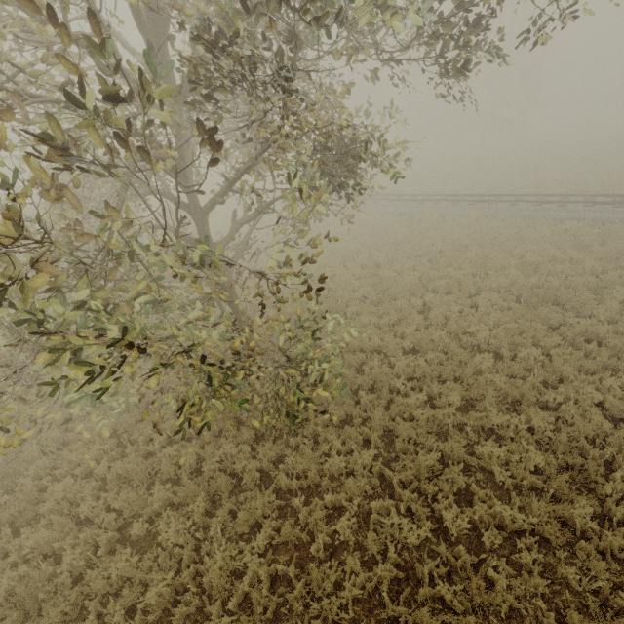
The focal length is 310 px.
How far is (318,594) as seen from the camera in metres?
5.49

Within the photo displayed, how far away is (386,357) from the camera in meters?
10.5

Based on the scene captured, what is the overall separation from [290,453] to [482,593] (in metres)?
4.35

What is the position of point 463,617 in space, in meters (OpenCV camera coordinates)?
(2.29, 4.62, 4.71)

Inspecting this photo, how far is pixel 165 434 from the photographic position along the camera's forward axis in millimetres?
8703

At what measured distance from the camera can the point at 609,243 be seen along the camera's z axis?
14.0 m

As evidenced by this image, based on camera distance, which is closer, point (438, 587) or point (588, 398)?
point (438, 587)

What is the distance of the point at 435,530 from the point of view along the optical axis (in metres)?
6.04

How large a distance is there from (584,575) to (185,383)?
7893 millimetres

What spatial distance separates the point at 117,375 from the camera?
10891 mm

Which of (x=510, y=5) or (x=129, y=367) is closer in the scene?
(x=129, y=367)

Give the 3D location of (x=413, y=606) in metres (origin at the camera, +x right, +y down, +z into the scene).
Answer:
(1.59, 4.60, 4.86)

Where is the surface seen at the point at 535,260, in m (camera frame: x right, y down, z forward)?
(9.94, -2.27, 13.86)

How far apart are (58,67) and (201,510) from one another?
8103mm

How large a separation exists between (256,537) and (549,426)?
7127 mm

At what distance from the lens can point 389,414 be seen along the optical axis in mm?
8125

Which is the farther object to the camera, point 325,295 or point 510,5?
point 510,5

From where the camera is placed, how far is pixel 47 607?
572cm

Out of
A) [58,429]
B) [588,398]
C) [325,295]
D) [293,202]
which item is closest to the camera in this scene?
[293,202]

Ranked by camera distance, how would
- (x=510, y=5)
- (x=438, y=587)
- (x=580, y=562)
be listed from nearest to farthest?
1. (x=438, y=587)
2. (x=580, y=562)
3. (x=510, y=5)

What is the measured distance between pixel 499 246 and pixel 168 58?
15542mm
